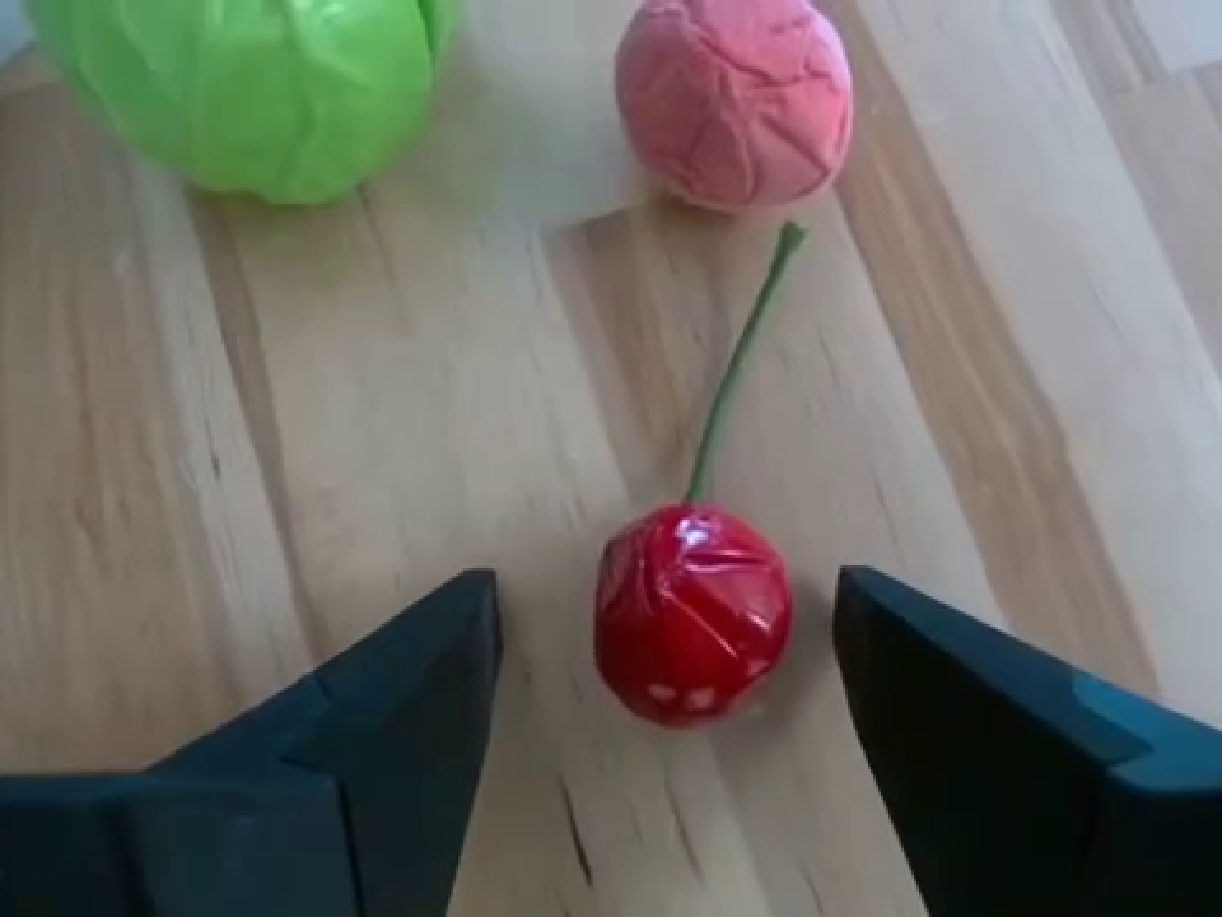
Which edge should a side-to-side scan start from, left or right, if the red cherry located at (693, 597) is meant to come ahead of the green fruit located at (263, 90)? Right.
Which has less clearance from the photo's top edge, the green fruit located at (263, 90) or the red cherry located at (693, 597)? The green fruit.
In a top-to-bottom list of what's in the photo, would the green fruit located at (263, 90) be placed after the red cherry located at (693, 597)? No.
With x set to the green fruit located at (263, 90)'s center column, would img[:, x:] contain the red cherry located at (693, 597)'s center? Yes.
